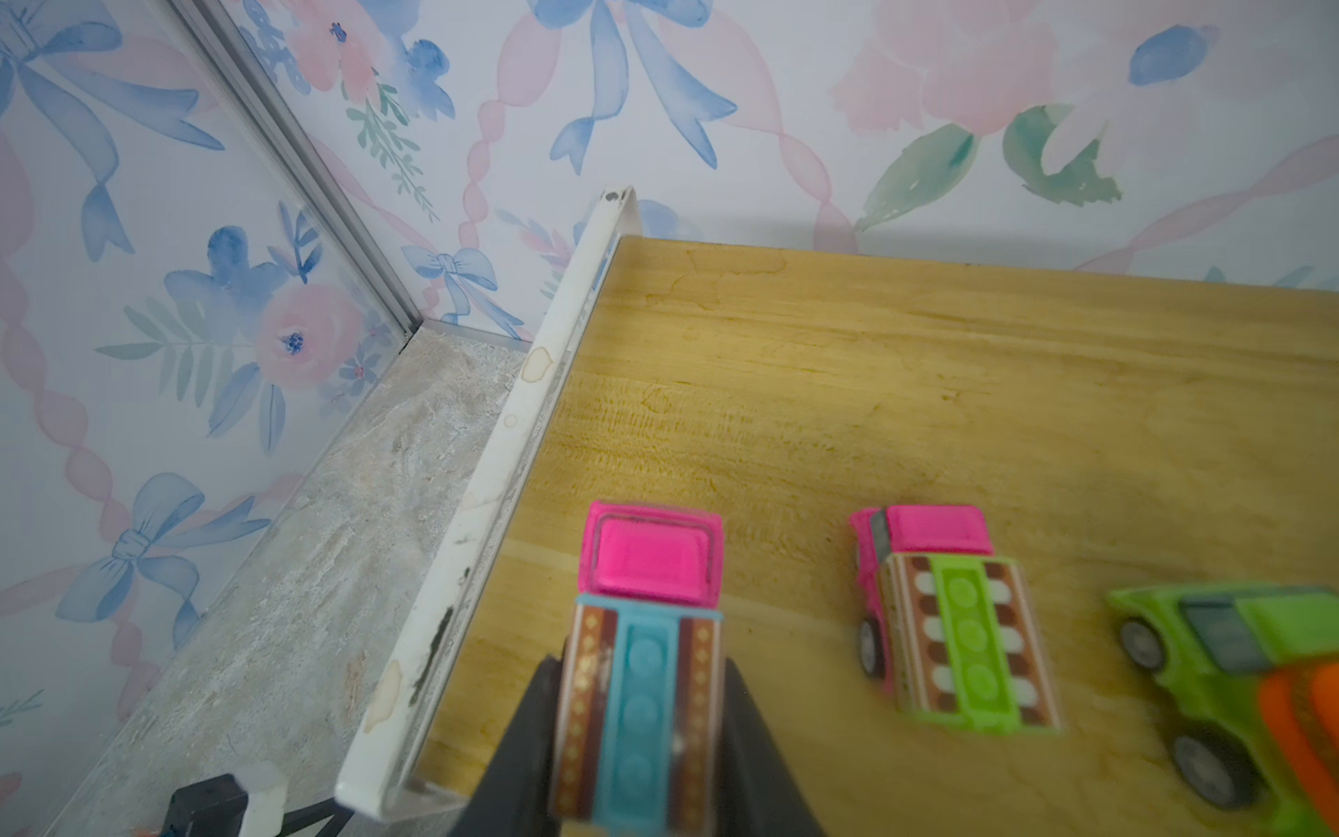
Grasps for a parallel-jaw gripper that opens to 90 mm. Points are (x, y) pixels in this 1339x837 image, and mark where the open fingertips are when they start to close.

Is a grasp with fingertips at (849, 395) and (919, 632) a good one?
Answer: No

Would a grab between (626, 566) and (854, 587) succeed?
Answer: No

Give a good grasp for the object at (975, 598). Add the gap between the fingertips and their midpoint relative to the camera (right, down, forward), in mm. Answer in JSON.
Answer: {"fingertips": [[790, 612], [1052, 629]], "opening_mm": 60, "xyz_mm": [69, 47, 114]}

